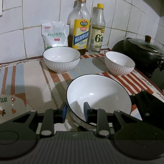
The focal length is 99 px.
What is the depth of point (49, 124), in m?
0.071
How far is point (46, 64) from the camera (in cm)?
28.4
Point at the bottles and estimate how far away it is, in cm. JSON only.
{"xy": [81, 33], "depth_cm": 36.2}
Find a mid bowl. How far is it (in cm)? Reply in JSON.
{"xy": [61, 59], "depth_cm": 34.8}
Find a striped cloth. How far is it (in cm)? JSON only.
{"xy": [31, 79], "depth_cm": 28.3}
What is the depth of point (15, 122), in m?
0.065
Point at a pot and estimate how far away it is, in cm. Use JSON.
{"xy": [143, 51], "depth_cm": 37.7}
